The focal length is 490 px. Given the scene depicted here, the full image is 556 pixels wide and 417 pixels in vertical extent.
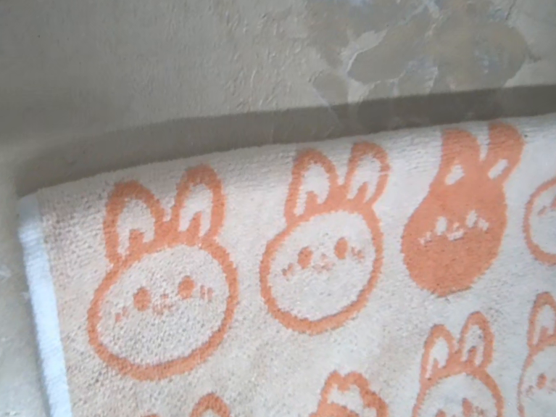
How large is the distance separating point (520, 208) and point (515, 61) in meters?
0.056

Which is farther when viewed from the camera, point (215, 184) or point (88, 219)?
point (215, 184)

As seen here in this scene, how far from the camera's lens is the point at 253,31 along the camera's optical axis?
158 millimetres

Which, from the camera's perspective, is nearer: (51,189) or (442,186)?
(51,189)

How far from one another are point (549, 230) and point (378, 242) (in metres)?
0.088

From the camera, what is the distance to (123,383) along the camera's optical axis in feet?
0.517

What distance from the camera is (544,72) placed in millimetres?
224

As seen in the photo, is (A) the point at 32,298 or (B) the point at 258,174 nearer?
(A) the point at 32,298

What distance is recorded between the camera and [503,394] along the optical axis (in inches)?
9.80

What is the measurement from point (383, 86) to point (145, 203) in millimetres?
97

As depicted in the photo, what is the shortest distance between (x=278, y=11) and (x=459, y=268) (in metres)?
0.123

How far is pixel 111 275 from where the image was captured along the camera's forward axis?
14.6 centimetres

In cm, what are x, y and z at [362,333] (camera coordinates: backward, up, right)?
(-20.3, -4.5, 3.0)

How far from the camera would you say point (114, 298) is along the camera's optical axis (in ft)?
0.489

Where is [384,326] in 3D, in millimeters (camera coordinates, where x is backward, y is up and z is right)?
(-207, -43, 39)

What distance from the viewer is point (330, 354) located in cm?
19.7

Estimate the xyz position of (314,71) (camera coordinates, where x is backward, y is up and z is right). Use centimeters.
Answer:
(-17.2, 4.5, 1.1)

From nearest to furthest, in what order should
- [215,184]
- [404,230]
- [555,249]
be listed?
1. [215,184]
2. [404,230]
3. [555,249]

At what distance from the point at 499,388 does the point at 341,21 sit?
171mm

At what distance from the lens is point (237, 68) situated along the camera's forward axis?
0.157 m

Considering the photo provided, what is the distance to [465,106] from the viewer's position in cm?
20.7

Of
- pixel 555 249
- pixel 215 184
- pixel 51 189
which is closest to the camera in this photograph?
pixel 51 189

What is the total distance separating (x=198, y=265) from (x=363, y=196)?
6.5cm
